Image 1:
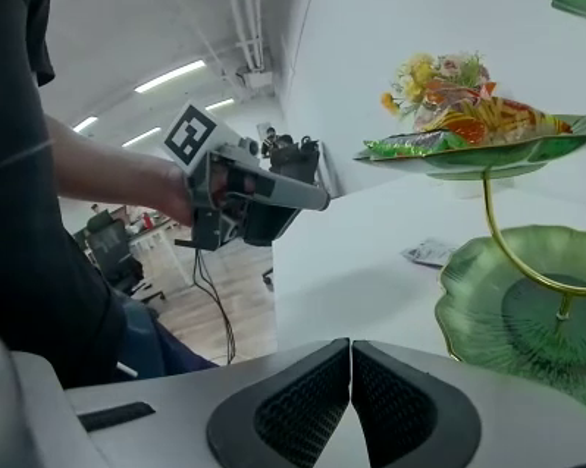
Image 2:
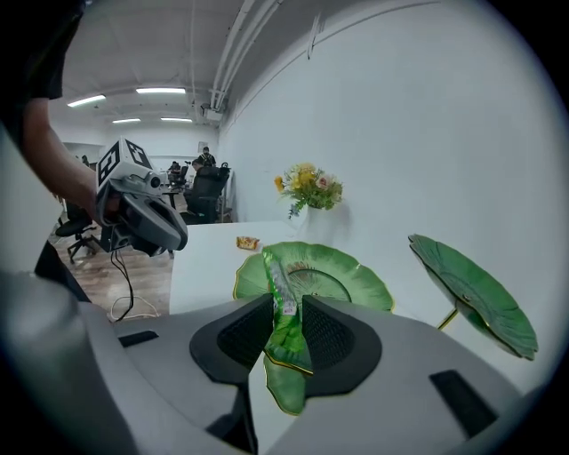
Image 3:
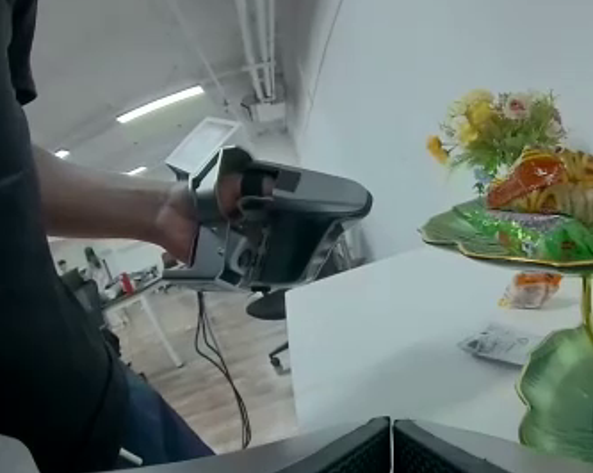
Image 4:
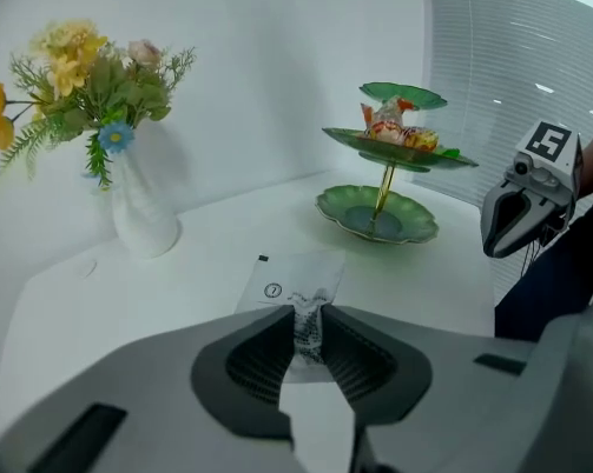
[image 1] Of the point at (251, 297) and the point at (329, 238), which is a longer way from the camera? point at (251, 297)
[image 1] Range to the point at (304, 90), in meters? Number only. 2.39
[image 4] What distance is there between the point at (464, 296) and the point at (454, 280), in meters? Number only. 0.03
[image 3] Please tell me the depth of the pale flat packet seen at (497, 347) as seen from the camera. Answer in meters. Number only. 0.22
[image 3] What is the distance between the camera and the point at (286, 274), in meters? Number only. 0.26
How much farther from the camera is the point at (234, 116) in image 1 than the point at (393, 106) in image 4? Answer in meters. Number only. 4.93
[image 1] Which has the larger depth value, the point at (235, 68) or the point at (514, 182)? point at (235, 68)
